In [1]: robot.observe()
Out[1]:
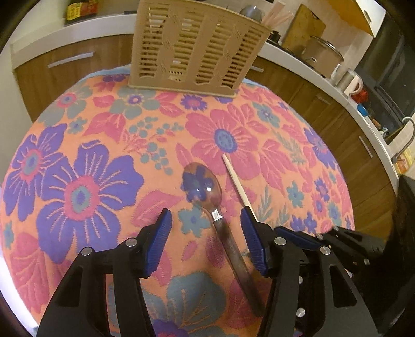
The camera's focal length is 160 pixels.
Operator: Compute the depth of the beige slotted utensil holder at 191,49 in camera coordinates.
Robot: 165 mm.
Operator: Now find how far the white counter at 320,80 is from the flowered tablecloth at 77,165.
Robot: 762 mm.
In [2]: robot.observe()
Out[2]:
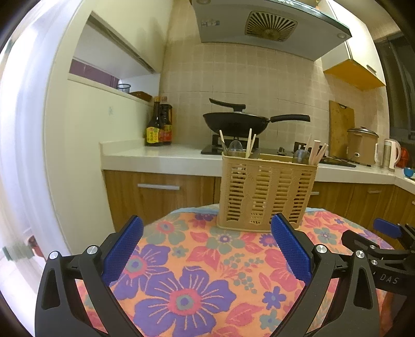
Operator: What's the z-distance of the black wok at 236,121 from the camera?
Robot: 613 mm.
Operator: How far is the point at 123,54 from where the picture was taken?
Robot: 570 mm.
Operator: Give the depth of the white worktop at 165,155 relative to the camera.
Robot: 476 mm.
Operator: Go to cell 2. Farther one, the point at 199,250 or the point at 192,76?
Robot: The point at 192,76.
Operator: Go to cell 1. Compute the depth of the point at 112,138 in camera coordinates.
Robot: 146 mm.
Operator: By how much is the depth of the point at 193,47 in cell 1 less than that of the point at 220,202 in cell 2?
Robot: 134 mm.
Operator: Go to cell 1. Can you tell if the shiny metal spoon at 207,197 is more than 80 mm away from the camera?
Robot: Yes.
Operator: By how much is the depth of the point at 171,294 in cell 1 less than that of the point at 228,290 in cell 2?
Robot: 67 mm.
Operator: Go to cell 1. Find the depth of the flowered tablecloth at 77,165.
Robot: 118 mm.
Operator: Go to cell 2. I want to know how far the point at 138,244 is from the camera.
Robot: 233 mm.
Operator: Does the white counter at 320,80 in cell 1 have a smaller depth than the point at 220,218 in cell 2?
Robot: No.
